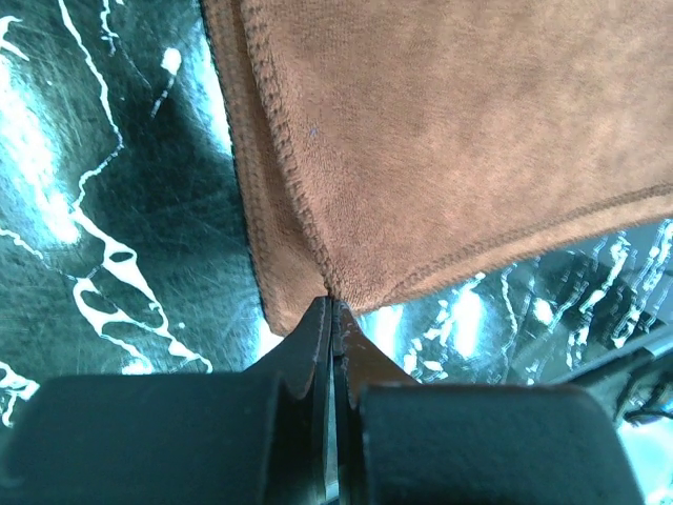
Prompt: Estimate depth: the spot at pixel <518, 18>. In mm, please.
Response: 152 mm.

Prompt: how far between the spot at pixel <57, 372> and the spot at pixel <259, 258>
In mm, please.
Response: 85 mm.

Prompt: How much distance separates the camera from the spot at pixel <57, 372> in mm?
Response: 150 mm.

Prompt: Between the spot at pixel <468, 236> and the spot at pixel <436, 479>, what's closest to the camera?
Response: The spot at pixel <436, 479>.

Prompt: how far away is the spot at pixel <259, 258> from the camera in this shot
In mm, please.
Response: 161 mm.

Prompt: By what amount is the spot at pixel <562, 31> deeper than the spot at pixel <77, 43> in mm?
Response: 55 mm.

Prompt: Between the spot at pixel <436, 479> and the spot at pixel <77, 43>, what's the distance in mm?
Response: 130 mm.

